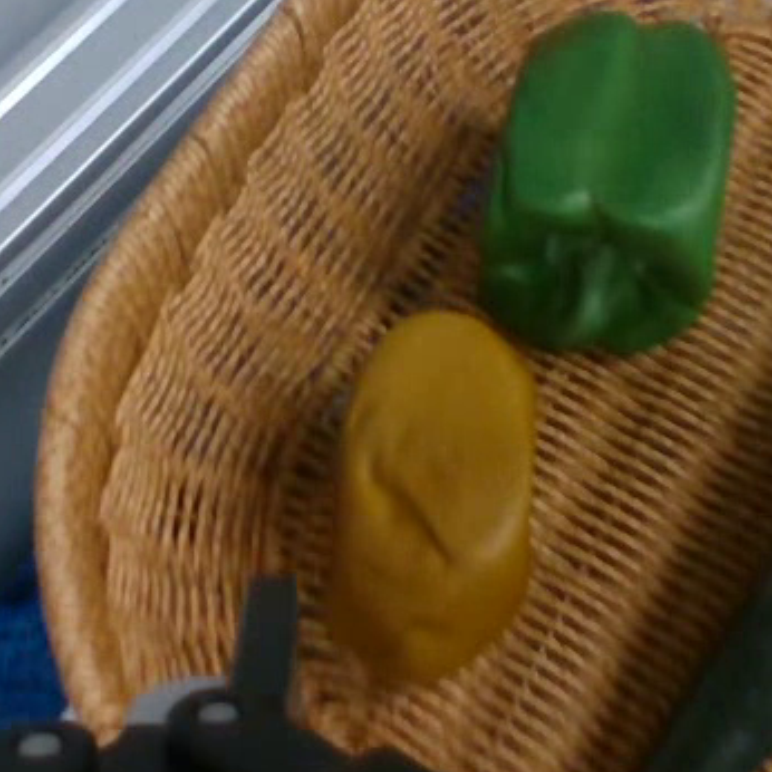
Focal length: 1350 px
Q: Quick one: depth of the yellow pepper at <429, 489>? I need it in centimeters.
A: 31.5 centimeters
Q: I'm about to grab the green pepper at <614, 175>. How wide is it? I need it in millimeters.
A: 58 millimeters
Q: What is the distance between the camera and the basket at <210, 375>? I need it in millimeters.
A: 369 millimeters
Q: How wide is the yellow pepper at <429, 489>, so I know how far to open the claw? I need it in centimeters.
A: 4.6 centimeters
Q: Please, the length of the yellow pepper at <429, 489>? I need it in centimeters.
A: 9.1 centimeters
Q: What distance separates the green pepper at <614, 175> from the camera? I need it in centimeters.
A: 34.1 centimeters
